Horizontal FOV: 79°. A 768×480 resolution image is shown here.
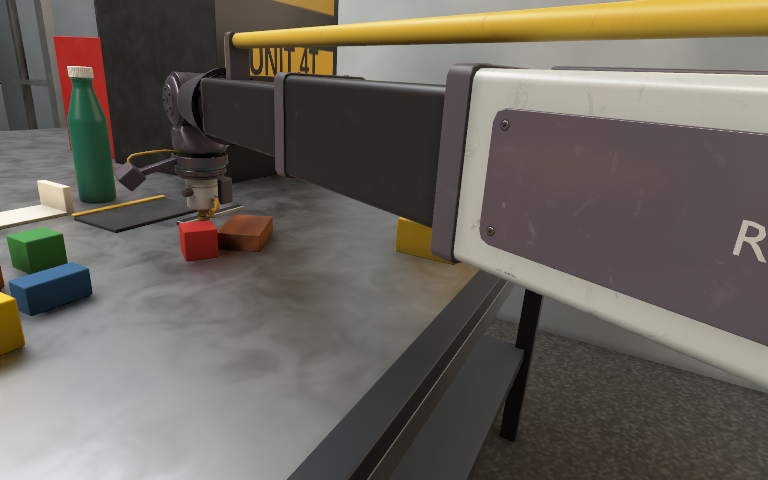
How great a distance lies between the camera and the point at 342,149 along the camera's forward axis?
30.5 cm

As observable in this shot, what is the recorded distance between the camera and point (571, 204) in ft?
0.589

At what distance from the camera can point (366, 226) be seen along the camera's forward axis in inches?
30.45

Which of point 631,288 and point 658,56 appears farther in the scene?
point 658,56

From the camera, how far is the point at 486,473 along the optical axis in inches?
54.81

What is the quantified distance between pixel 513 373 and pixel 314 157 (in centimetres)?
113.4

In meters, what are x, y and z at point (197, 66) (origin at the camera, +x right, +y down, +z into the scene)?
(-0.368, -0.342, 0.921)

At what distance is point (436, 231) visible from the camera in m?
0.237

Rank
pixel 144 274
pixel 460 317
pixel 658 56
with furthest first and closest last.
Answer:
pixel 658 56, pixel 144 274, pixel 460 317

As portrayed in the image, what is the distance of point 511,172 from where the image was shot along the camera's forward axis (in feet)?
0.649

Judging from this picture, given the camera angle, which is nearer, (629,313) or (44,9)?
(629,313)

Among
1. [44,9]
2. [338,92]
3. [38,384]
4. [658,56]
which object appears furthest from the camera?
[44,9]

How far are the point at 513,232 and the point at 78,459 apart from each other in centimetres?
29.4

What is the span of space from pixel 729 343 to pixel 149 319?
0.454 metres

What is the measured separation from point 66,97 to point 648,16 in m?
1.388

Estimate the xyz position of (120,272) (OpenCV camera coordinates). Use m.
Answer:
(-0.308, 0.038, 0.546)

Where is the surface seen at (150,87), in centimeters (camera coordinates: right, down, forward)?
(-49.8, -32.6, 99.8)

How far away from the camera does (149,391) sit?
35.2cm

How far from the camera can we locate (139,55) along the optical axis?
3.241 ft

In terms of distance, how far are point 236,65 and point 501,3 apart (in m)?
1.787

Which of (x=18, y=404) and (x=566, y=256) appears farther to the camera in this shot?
(x=18, y=404)

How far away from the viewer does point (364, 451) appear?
28.0cm

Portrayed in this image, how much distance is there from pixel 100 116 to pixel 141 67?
0.939 feet
